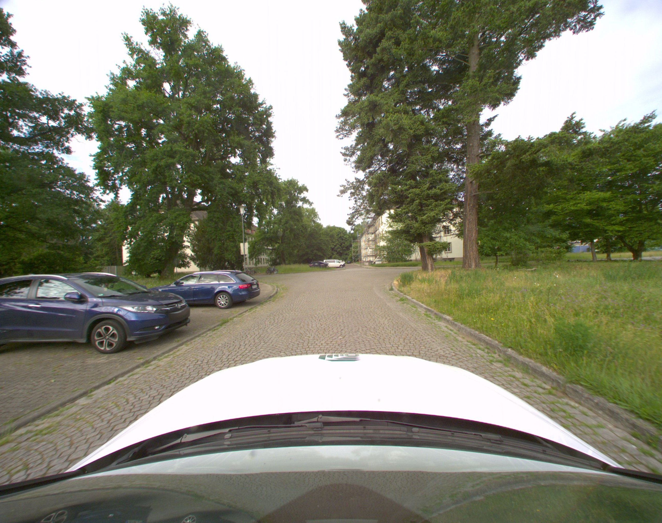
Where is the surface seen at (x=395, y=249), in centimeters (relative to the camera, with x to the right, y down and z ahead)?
(1249, -226, 5147)

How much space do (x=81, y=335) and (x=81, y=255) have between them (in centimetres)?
2405

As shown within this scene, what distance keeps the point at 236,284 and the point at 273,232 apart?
49163 mm

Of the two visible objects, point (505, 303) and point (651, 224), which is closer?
point (505, 303)

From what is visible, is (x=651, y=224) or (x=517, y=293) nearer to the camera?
(x=517, y=293)

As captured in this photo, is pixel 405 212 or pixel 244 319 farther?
pixel 405 212

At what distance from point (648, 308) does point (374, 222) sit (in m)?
65.1

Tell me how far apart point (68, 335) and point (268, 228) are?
54052 millimetres

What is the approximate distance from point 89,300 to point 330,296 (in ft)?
26.1

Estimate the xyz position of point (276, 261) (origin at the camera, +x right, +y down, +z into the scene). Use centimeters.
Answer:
(-1688, 27, 7023)

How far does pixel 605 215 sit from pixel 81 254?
46.8 meters

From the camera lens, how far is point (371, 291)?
40.5 ft

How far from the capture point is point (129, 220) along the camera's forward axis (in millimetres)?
25723

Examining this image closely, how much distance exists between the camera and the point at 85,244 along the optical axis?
238 ft

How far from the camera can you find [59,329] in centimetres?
485

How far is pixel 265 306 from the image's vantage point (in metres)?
9.97

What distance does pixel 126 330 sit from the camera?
4839 millimetres

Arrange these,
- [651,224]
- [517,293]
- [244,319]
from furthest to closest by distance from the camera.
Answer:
[651,224], [244,319], [517,293]

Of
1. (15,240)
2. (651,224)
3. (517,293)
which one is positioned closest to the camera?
(517,293)

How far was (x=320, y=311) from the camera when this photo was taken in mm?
7809

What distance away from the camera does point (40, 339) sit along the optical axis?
496 centimetres

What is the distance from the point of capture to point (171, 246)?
2477cm

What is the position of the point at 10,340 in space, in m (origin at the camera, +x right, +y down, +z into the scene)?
(-6.36, 1.56, 4.85)
